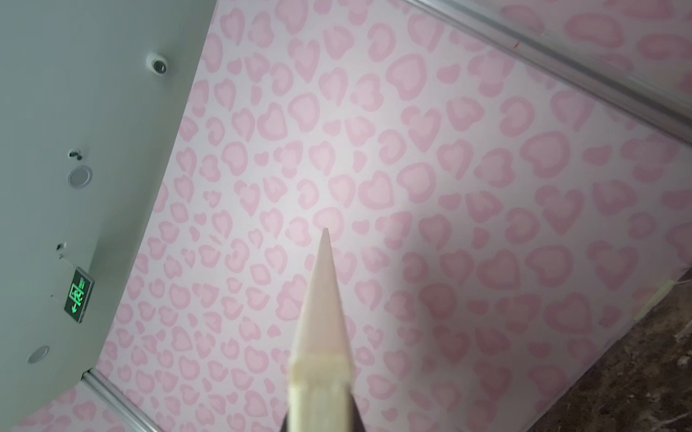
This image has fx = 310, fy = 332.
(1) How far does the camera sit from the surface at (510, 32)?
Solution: Approximately 0.522 meters.
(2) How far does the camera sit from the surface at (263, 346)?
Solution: Approximately 0.742 meters.
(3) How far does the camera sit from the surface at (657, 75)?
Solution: Approximately 0.464 meters.
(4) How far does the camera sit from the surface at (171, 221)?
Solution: Approximately 0.764 meters.
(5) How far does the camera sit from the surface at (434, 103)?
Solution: Approximately 0.586 meters.
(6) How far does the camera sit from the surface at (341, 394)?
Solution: Approximately 0.064 meters.
